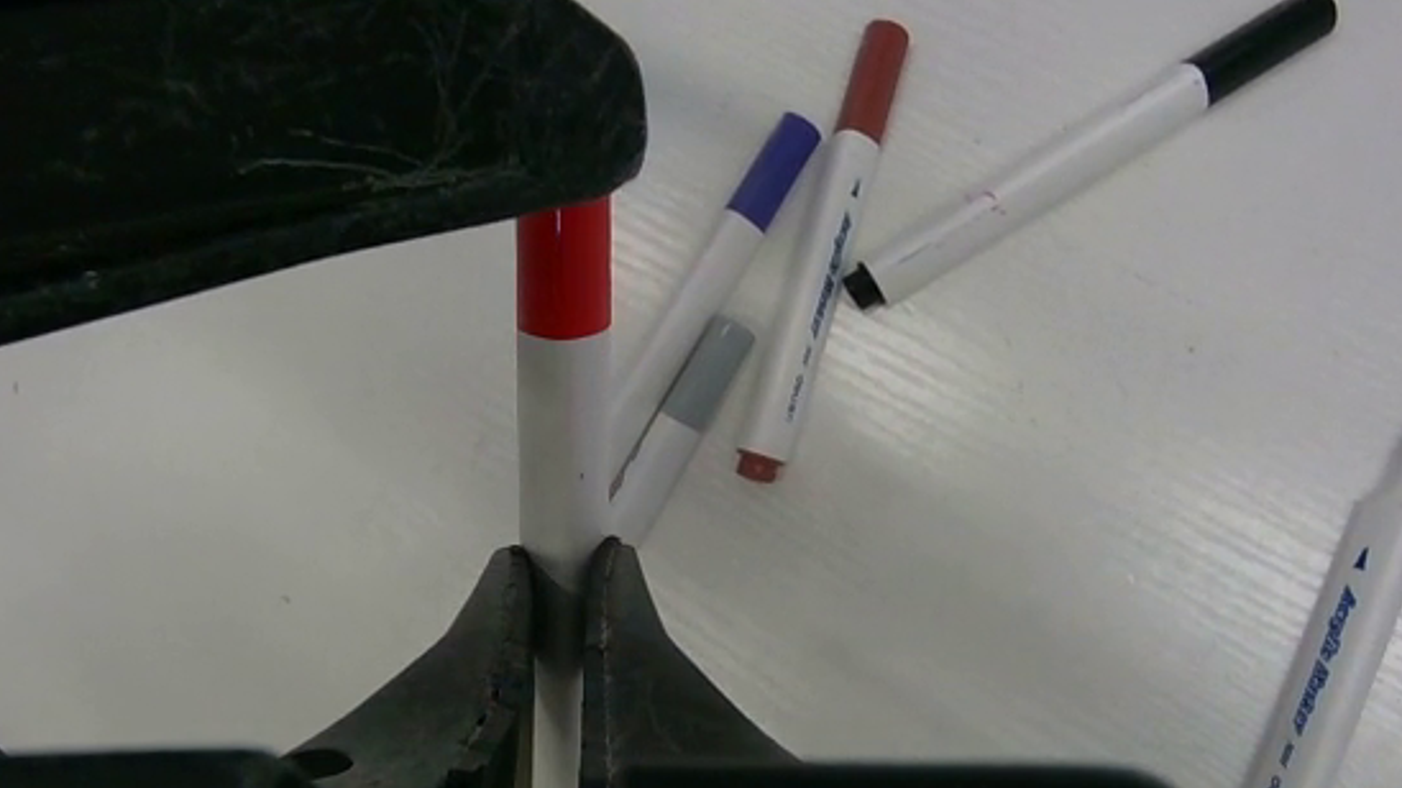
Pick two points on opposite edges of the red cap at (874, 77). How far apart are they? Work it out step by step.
Actual size ≈ 3.0 cm
Edges: (859, 131), (891, 21)
Size in the image = sqrt((891 - 859)^2 + (131 - 21)^2) = 115 px
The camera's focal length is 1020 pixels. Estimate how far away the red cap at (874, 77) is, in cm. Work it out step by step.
Distance = focal length * actual size / size in the image = 1020 * 3.0 / 115 = 26.6 cm
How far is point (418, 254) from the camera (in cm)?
30.5
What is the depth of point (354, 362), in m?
0.309
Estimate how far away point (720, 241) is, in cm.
26.6
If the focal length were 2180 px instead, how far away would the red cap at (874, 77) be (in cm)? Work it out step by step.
Distance = focal length * actual size / size in the image = 2180 * 3.0 / 115 = 56.9 cm
